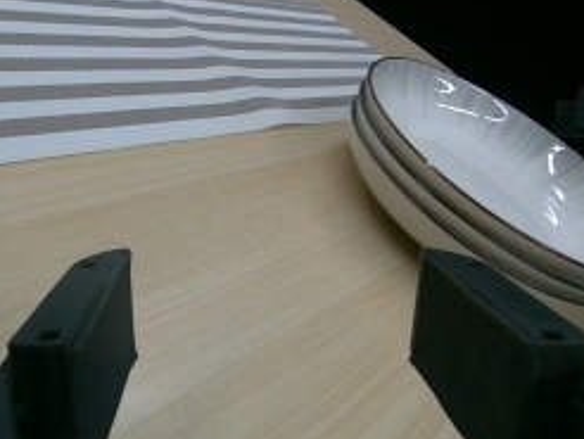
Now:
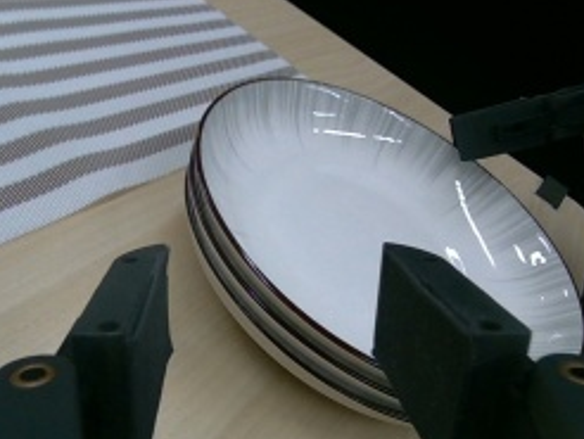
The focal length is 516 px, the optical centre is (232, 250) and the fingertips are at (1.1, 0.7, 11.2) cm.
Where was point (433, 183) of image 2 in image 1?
[531, 161]
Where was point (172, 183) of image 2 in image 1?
[328, 128]
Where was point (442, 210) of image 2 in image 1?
[541, 176]
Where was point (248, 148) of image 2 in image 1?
[390, 105]
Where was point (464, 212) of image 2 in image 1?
[554, 187]
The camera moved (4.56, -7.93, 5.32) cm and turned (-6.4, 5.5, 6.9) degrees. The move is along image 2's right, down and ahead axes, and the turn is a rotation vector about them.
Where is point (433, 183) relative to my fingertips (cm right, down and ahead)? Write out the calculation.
Same point in image 1: (531, 161)
Lens distortion: small
Corrected for the turn = (531, 161) rotated by (6.4, -5.5, -6.9) degrees = (460, 74)
Disparity in y = 74 − 183 = -109 px
Pixels from centre = 74 − 250 = -176 px
Depth = (focal length × move down − pixels from centre × move ahead) / disparity = (516 × (-7.93) − (-176) × 5.32) / (-109) = (-4091.88 − (-936.32)) / (-109) = -3155.56 / (-109) = 29.0 cm
Right of the camera = (x − centre x) × depth / focal length = (433 − 232) × 29.0 / 516 = 11.3 cm
Down from the camera = (y − centre y) × depth / focal length = (183 − 250) × 29.0 / 516 = -3.8 cm
Offset = (right, down, depth) − fingertips = (11.3, -3.8, 29.0) − (1.1, 0.7, 11.2) = (10.2, -4.5, 17.8) cm
Would closing now pinch that exact spot? no
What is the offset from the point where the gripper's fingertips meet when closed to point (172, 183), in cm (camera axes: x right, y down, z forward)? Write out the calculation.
Same point in image 1: (328, 128)
Lens distortion: small
Corrected for the turn = (328, 128) rotated by (6.4, -5.5, -6.9) degrees = (261, 59)
Disparity in y = 59 − 183 = -124 px
Pixels from centre = 59 − 250 = -191 px
Depth = (focal length × move down − pixels from centre × move ahead) / disparity = (516 × (-7.93) − (-191) × 5.32) / (-124) = (-4091.88 − (-1016.12)) / (-124) = -3075.76 / (-124) = 24.8 cm
Right of the camera = (x − centre x) × depth / focal length = (172 − 232) × 24.8 / 516 = -2.9 cm
Down from the camera = (y − centre y) × depth / focal length = (183 − 250) × 24.8 / 516 = -3.2 cm
Offset = (right, down, depth) − fingertips = (-2.9, -3.2, 24.8) − (1.1, 0.7, 11.2) = (-4.0, -3.9, 13.6) cm
Would closing now pinch that exact spot? no
